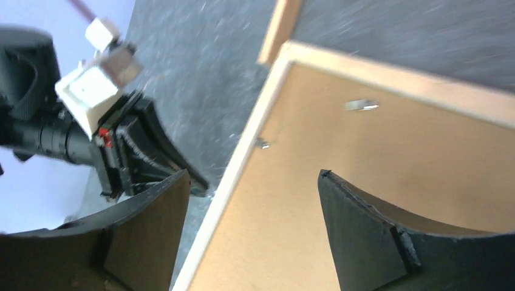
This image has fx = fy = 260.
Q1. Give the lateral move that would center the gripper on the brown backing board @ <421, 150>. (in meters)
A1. Right by 0.123 meters

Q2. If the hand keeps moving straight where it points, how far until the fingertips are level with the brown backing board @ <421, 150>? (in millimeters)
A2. Approx. 37 millimeters

